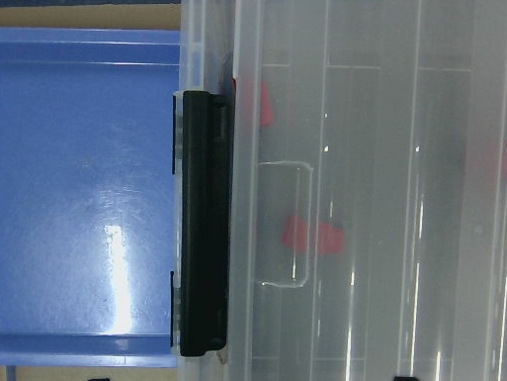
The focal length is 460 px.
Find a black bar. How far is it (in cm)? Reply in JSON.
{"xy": [202, 221], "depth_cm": 31.1}
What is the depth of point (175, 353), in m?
0.327
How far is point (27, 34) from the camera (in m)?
0.447
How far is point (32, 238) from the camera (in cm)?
48.2
